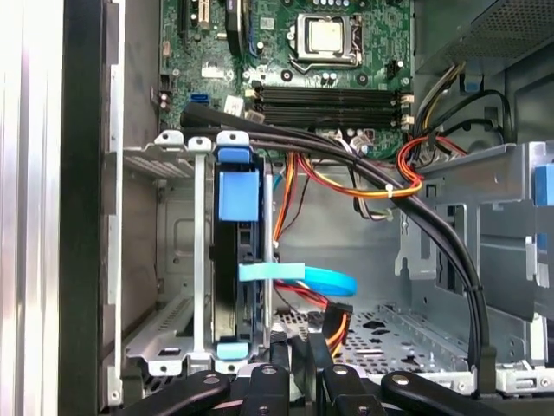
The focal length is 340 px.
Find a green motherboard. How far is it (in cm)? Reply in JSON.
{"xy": [199, 64], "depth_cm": 32.6}
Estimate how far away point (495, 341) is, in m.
0.222
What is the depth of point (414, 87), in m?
0.352
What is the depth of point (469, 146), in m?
0.355
